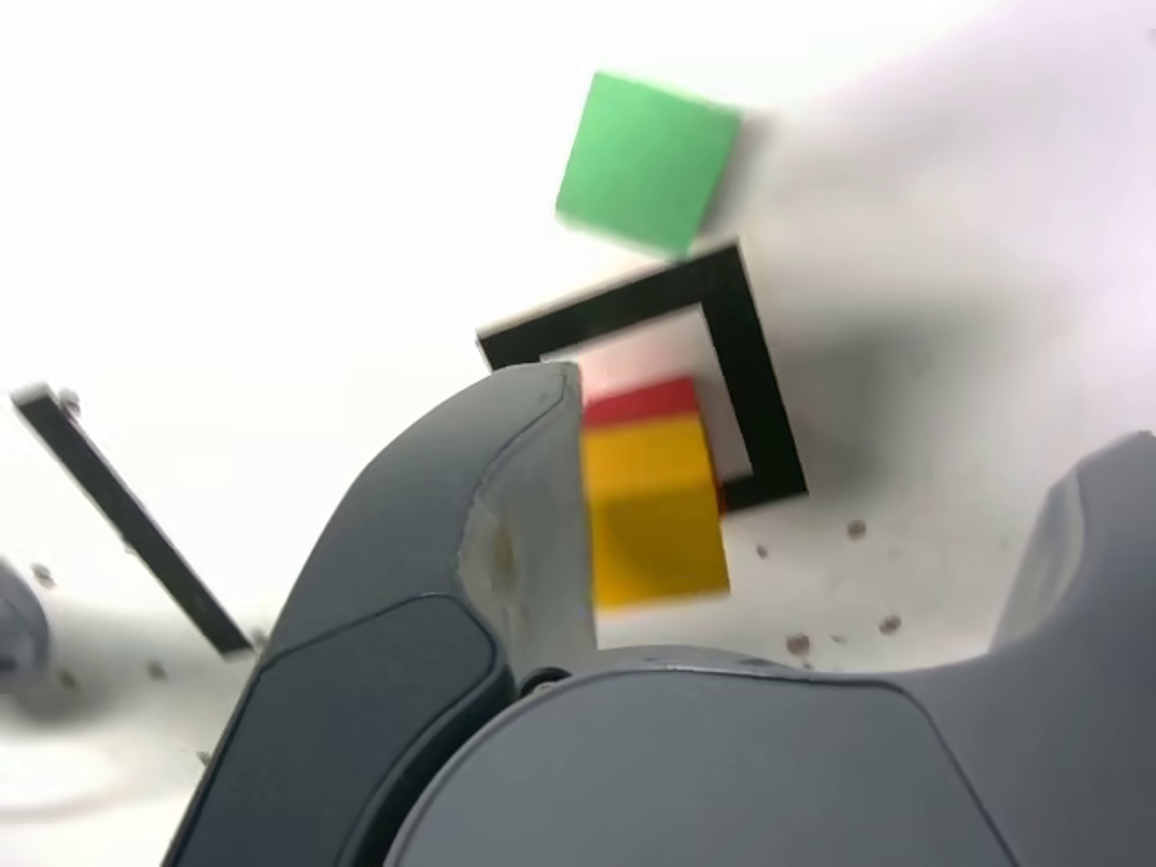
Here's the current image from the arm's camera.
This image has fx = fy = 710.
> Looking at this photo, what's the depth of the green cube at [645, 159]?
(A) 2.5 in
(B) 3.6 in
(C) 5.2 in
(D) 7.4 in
D
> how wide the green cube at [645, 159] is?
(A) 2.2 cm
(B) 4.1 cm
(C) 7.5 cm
B
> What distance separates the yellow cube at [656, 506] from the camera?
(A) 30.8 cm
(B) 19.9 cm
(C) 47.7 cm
B
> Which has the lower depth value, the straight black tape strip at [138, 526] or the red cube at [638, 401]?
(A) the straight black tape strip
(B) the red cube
B
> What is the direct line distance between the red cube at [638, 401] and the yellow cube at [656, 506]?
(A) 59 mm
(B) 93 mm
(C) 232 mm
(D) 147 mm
A
